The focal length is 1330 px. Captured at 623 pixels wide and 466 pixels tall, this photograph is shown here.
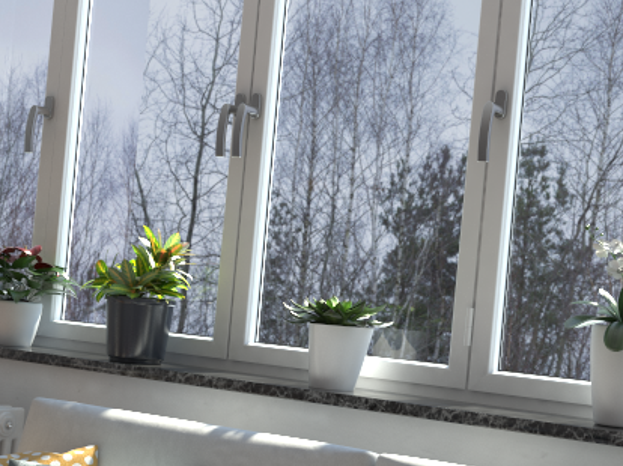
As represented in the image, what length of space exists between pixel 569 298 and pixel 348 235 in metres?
0.67

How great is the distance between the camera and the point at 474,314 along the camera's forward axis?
3.29 metres

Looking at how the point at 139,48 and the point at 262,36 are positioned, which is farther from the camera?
the point at 139,48

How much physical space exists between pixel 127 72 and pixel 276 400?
1263mm

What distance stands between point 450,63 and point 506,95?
0.72 ft

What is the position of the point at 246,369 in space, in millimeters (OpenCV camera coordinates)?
(-181, 379, 3697)

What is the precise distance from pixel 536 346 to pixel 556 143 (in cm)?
50

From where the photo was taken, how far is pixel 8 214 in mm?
4340

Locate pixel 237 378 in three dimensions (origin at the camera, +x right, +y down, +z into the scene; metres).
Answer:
(-0.19, 0.38, 3.45)

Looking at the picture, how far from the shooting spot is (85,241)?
4.13 meters

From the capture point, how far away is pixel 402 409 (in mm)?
3100

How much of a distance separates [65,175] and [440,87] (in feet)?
4.31

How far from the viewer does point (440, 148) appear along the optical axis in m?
3.44

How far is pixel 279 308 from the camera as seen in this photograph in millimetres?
3688

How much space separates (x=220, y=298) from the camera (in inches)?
148

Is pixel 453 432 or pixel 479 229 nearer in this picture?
pixel 453 432

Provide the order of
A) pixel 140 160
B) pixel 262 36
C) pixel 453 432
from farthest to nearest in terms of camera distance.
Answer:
pixel 140 160, pixel 262 36, pixel 453 432

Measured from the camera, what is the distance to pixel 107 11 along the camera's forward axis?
4161 mm

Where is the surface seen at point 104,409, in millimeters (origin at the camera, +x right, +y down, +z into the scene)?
(-509, 436, 3282)

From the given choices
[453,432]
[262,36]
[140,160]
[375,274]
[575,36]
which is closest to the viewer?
[453,432]

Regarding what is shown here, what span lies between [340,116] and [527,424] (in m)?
1.10

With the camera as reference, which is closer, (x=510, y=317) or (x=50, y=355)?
(x=510, y=317)

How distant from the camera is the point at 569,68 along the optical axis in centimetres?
325
